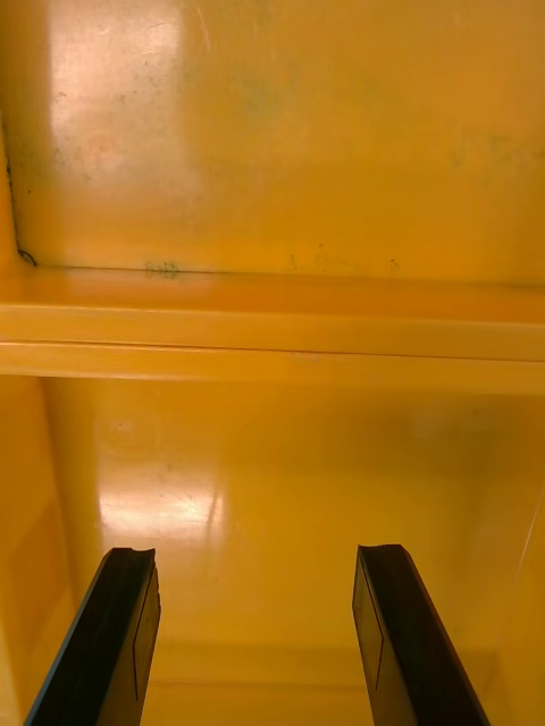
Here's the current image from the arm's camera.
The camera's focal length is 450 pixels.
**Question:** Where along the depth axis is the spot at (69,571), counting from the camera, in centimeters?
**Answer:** 29.9

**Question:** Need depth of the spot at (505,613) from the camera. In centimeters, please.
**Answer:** 30.6

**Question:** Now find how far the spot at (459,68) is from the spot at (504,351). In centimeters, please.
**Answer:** 13.1

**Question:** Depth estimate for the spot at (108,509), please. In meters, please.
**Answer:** 0.281

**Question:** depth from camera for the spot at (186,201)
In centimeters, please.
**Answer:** 22.1

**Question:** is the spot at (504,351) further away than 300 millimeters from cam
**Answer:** no

